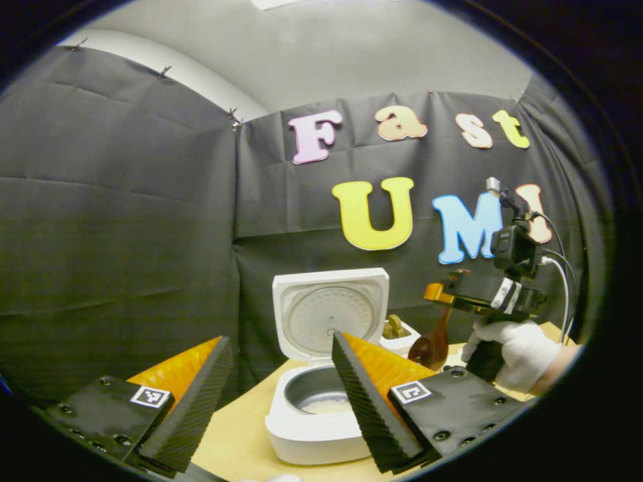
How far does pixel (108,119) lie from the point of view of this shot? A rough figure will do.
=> Roughly 40 centimeters.
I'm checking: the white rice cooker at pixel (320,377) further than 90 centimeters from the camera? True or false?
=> False.
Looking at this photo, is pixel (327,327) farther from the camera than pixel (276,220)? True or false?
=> False.
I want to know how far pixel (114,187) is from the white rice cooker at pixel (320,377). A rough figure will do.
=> Roughly 93 centimeters.
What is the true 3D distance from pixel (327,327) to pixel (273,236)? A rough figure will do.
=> Roughly 67 centimeters.
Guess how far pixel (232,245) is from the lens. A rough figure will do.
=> Roughly 107 centimeters.
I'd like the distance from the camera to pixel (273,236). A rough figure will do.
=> Roughly 107 centimeters.
